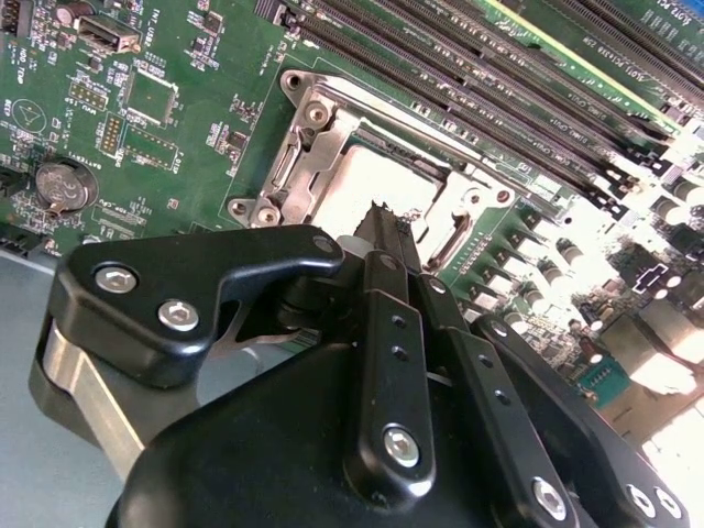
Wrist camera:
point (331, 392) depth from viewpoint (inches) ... 3.0
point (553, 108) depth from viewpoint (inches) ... 6.3
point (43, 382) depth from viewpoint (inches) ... 3.1
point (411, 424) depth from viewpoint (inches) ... 2.7
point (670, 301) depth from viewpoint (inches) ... 7.8
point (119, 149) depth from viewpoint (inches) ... 6.7
